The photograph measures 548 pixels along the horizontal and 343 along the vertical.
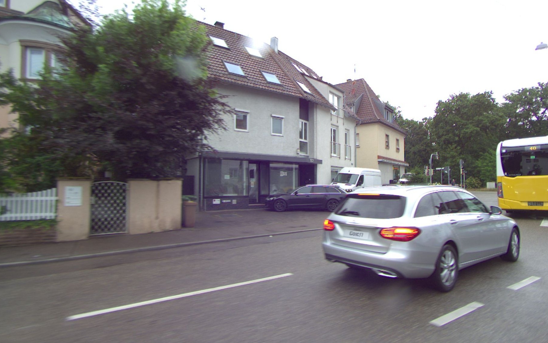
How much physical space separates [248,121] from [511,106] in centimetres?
8529

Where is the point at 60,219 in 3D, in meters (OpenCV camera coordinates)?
(-6.11, 1.33, 8.62)

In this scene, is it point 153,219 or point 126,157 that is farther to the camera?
point 153,219

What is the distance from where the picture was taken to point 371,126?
31601 mm

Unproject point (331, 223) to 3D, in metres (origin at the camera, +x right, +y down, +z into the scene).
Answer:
(0.86, 0.75, 4.41)

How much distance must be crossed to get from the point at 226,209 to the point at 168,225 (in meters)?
5.48

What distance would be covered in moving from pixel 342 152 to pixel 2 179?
2116 centimetres

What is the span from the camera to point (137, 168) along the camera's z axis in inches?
405

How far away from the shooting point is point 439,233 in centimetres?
408

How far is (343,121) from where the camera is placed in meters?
24.9

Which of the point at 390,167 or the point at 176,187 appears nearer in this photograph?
the point at 176,187

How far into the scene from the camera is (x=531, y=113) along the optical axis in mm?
72944

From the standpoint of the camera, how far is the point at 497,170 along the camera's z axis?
12923mm

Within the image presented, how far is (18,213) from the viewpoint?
27.2ft

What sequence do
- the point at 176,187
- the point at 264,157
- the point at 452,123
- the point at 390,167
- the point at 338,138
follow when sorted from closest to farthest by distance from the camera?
the point at 176,187 < the point at 264,157 < the point at 338,138 < the point at 390,167 < the point at 452,123

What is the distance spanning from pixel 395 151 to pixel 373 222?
117ft

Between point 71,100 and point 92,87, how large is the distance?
1192mm

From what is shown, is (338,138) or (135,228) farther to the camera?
(338,138)

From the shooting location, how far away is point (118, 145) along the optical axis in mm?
7939

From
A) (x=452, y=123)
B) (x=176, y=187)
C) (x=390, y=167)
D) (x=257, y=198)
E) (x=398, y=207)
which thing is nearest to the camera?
(x=398, y=207)

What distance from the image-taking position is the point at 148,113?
852cm

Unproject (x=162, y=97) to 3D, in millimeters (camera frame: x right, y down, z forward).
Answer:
(-3439, -2208, 9302)

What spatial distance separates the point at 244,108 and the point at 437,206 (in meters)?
14.4
